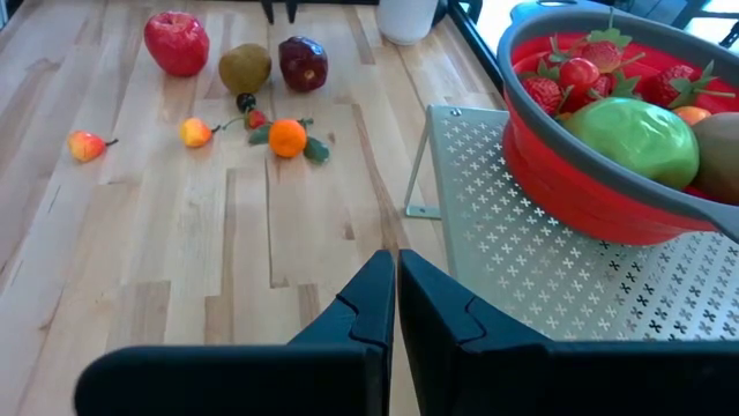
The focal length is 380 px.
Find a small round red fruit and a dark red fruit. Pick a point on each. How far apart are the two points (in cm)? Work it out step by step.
Small round red fruit: pixel (579, 71), depth ~ 25.2 cm
Dark red fruit: pixel (304, 59), depth ~ 48.6 cm
Gap across the image ~ 24.6 cm
Depth gap = 48.6 - 25.2 = 23.4 cm
Straight-line distance = sqrt(gap across the image**2 + depth gap**2) = sqrt(24.6**2 + 23.4**2) = 34.0 cm
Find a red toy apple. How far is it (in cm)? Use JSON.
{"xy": [176, 36], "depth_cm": 47.5}
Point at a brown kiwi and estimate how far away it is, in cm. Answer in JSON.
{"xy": [717, 131], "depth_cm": 21.9}
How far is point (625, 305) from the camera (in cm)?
21.8
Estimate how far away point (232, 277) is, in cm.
34.8
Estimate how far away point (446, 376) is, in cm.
6.4
